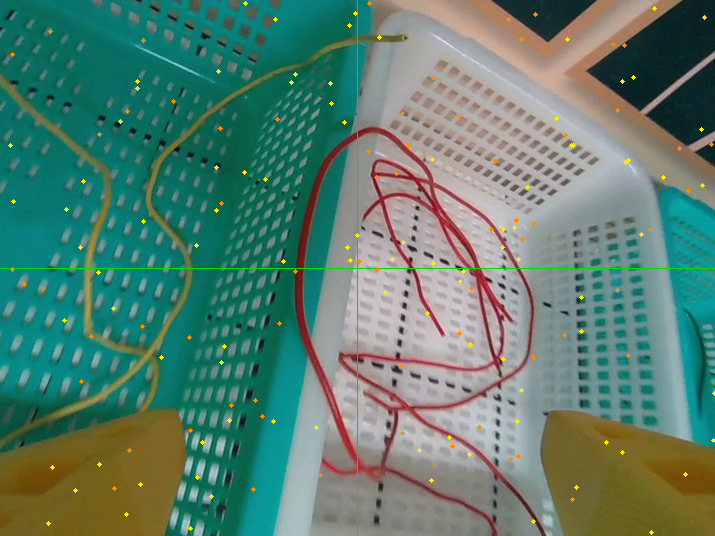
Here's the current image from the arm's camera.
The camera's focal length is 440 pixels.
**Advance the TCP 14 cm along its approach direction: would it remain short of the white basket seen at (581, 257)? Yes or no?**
yes

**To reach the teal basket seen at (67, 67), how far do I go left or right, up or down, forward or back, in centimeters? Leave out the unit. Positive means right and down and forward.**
-17.8, -6.5, 22.4

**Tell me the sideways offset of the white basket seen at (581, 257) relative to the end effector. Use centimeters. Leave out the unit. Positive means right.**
18.9

